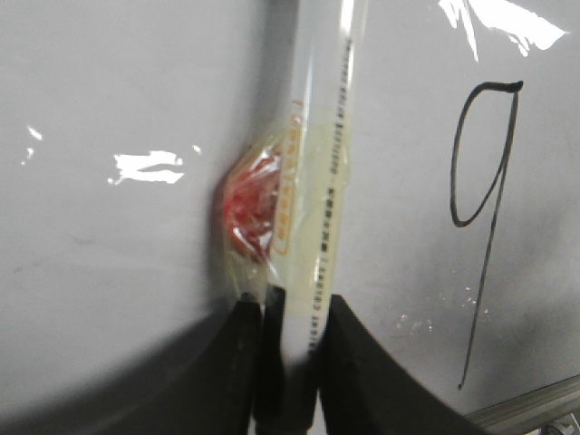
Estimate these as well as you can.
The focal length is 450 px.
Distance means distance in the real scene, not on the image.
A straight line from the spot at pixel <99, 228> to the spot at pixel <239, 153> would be 1.5 inches long.
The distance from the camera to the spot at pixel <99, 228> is 4.0 inches.
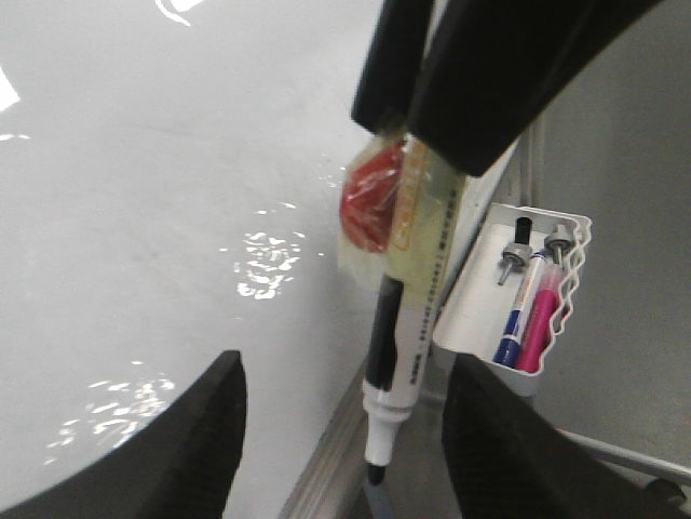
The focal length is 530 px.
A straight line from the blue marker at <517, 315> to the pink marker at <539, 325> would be 0.8 inches long.
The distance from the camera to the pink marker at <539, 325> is 17.1 inches.
